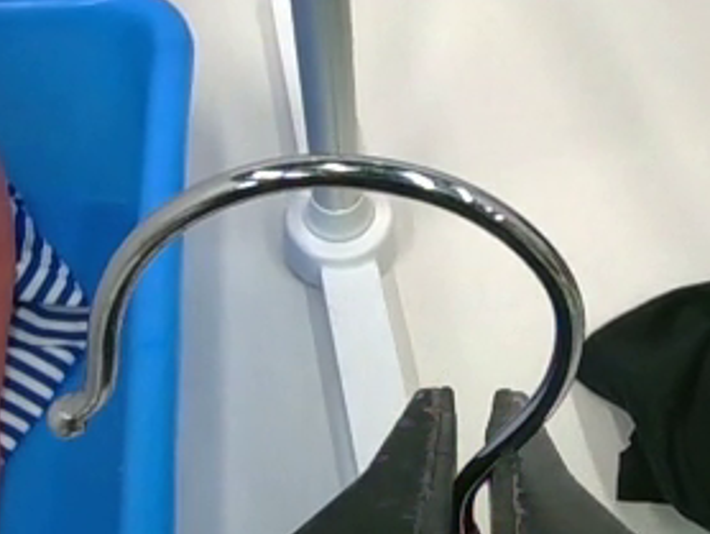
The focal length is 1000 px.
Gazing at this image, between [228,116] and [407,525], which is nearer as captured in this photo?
[407,525]

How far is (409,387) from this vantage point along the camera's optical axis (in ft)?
1.571

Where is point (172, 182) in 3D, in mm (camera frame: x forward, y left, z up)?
(405, 71, 33)

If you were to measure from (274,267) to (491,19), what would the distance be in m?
0.223

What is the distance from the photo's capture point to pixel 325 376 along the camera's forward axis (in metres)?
0.490

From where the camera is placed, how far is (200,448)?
0.476m

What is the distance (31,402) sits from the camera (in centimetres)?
48.3

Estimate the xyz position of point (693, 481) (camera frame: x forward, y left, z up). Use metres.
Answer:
(0.407, -0.143, -0.091)

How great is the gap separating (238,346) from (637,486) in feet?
0.673

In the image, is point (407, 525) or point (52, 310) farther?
point (52, 310)

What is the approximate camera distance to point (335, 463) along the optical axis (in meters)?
0.466

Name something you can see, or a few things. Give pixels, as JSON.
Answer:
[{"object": "metal hook", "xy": [340, 175]}]

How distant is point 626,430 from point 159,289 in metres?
0.229

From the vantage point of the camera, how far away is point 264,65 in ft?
2.013

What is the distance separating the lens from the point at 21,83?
490mm

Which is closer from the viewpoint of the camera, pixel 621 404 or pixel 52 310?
pixel 621 404

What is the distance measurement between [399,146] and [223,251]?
0.384ft

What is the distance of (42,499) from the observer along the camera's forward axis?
46.2 cm
